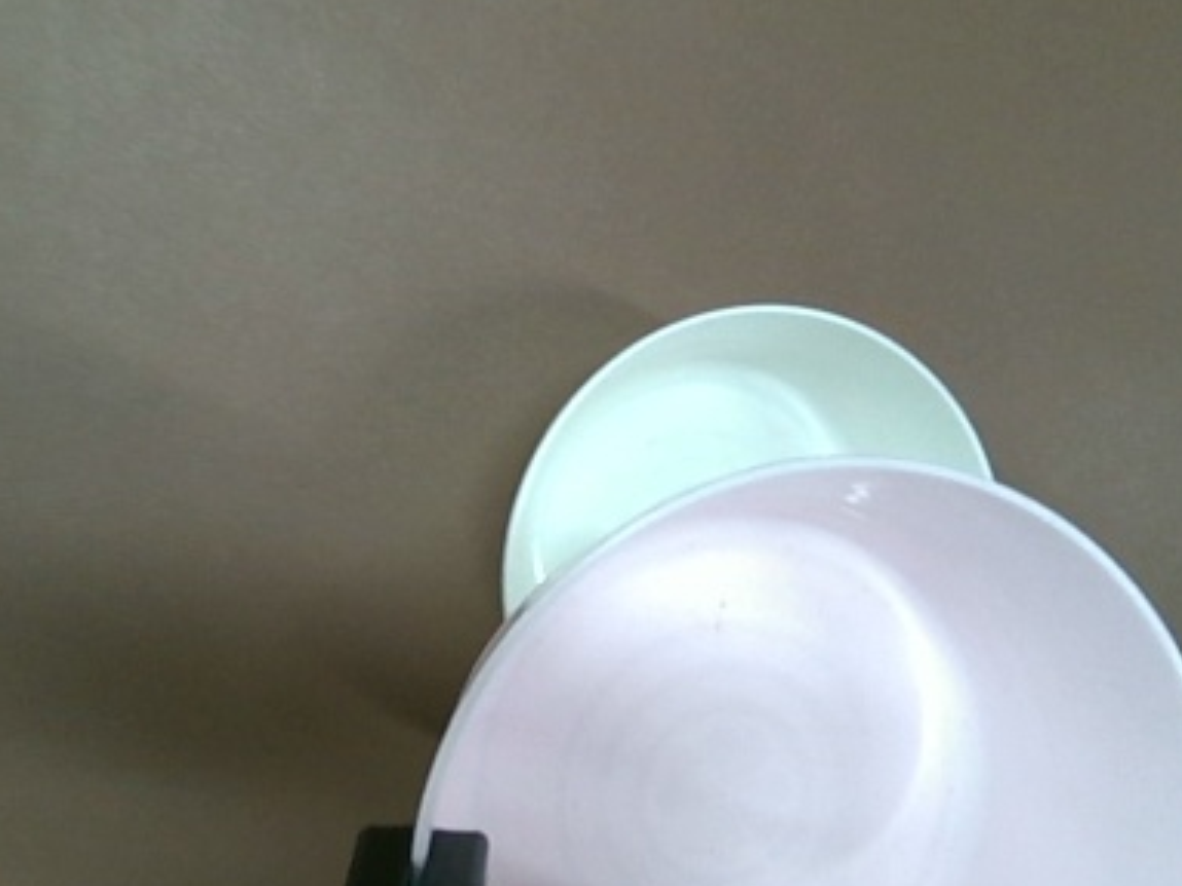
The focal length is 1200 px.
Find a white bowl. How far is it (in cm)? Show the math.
Position in the image: (726, 390)
Endpoints: (519, 486), (926, 371)
Span in the image = √((926 - 519)² + (486 - 371)²) = 423 px
Real span ≈ 10.5 cm
Depth = focal length · real span / span in the image = 1200 · 10.5 / 423 = 29.8 cm
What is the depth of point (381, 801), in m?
0.298
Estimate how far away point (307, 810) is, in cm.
29.4
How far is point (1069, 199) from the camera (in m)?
0.322
